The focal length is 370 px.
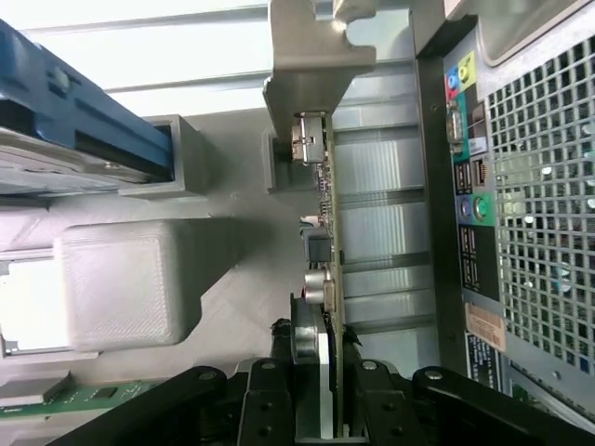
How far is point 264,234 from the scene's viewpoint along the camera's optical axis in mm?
218

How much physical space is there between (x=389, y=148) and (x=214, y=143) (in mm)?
106

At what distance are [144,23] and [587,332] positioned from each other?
0.27 m

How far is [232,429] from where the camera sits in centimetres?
9.7

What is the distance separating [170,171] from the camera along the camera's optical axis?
0.585 feet

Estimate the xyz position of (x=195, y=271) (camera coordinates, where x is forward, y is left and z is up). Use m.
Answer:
(0.093, 0.026, -0.011)

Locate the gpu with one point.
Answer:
(332, 224)

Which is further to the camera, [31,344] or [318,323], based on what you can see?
[31,344]

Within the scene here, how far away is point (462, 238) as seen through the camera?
0.20 m

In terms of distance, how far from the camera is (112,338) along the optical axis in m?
0.08

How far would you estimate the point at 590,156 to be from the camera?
0.11m

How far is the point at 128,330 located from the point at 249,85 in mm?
181

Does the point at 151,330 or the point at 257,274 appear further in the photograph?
the point at 257,274

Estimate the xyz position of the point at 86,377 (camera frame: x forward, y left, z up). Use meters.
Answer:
(0.217, 0.126, -0.090)

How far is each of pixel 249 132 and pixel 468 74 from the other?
121 millimetres

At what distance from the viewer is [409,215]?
0.23 metres

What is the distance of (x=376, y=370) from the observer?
4.16 inches

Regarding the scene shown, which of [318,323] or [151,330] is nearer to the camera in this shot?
[151,330]
